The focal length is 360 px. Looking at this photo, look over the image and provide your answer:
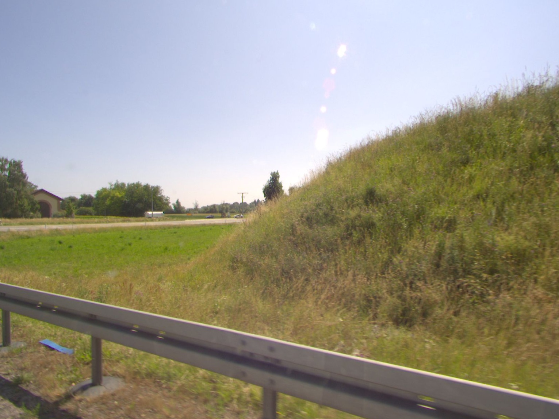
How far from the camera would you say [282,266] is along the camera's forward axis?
413 inches

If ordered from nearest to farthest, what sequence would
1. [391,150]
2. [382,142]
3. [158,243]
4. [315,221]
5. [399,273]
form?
[399,273] < [315,221] < [391,150] < [382,142] < [158,243]

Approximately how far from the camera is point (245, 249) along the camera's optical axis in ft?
45.7

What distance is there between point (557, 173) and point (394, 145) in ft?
20.7

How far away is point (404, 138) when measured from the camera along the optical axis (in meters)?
13.4

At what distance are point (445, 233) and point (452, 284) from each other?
4.76 feet

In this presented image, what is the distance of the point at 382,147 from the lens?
14887 millimetres

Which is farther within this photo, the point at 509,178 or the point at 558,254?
the point at 509,178

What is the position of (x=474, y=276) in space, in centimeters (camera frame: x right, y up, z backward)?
(371, -123, -665)

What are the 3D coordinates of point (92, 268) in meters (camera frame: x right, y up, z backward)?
(-12.37, -3.77, -24.22)

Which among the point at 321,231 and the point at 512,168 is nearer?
the point at 512,168

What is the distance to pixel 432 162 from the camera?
35.7 feet

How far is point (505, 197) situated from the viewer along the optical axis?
776 centimetres

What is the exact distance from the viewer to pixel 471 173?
9.17m

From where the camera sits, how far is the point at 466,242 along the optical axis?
731 cm

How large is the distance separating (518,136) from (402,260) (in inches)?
184

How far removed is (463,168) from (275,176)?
2581 centimetres

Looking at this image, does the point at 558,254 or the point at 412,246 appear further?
the point at 412,246

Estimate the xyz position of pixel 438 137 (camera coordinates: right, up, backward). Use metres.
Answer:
(5.16, 2.24, -11.52)

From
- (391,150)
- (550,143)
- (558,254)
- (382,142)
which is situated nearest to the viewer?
(558,254)

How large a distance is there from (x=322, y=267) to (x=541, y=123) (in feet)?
22.0

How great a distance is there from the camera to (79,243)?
134 ft

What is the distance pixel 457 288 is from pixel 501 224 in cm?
215
